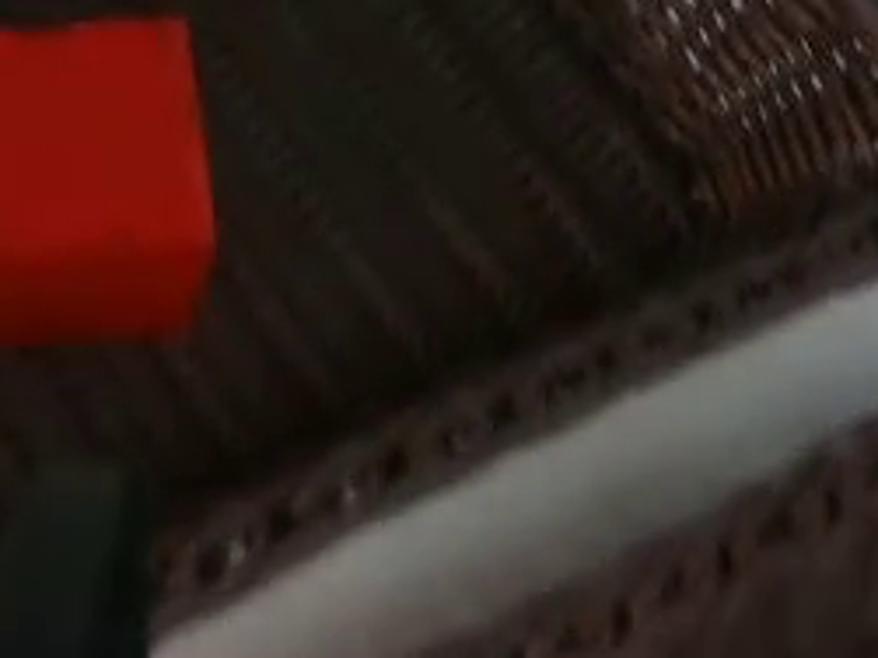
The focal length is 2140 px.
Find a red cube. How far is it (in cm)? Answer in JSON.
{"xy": [75, 124], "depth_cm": 41.7}
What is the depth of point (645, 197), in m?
0.483
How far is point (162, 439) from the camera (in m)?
0.441
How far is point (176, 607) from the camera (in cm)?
37.2
